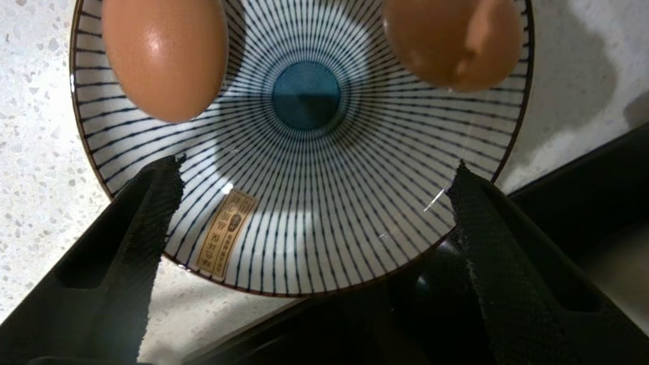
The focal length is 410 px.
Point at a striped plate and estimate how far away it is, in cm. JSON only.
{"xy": [313, 234], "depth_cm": 19.7}
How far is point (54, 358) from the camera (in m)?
0.063
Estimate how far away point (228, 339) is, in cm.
23.3
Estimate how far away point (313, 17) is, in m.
0.167
